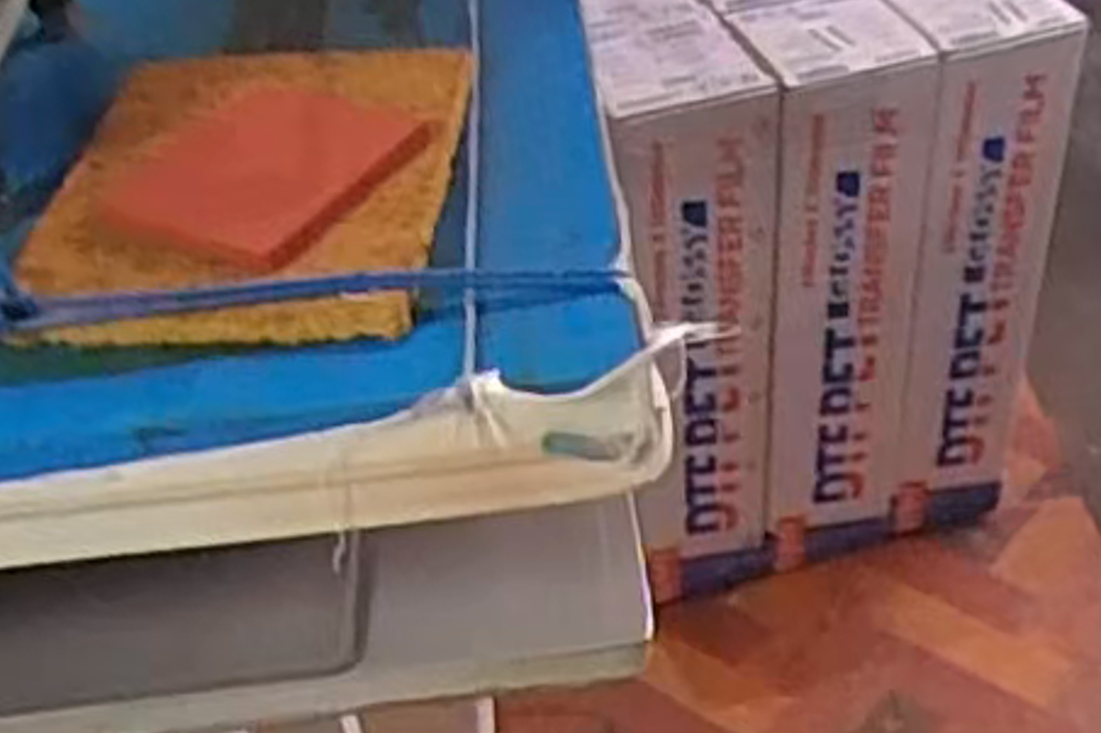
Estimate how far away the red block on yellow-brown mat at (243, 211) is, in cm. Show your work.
Edges: (45, 205), (446, 202)
Real size ≈ 14.2 cm
Size in pixels = sqrt((446 - 45)^2 + (205 - 202)^2) = 401 px
Focal length ≈ 1500 px
Depth = focal length * real size / size in pixels = 1500 * 14.2 / 401 = 53.1 cm
